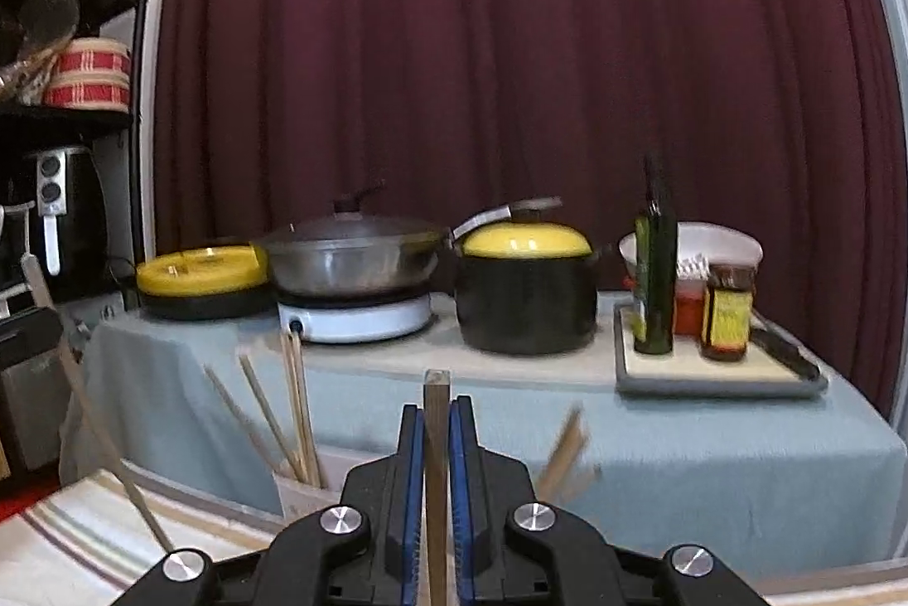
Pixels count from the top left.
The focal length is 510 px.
Prompt: Which is farther out, the jar or the black pot located at column 527, row 293?
1. the jar
2. the black pot
Response: 2. the black pot

Prompt: Planning a pinch grasp on the black pot located at column 527, row 293: how wide is it?
1. 0.106 m
2. 0.203 m
Response: 2. 0.203 m

Prompt: What's the depth to the bottle located at column 656, row 223?
1. 0.182 m
2. 0.597 m
3. 0.330 m
Response: 2. 0.597 m

Prompt: If you measured straight from the black pot located at column 527, row 293 to the jar located at column 729, row 290 with a ruler, what would you get?
1. 2.286 m
2. 0.270 m
3. 0.550 m
4. 1.121 m
Response: 2. 0.270 m

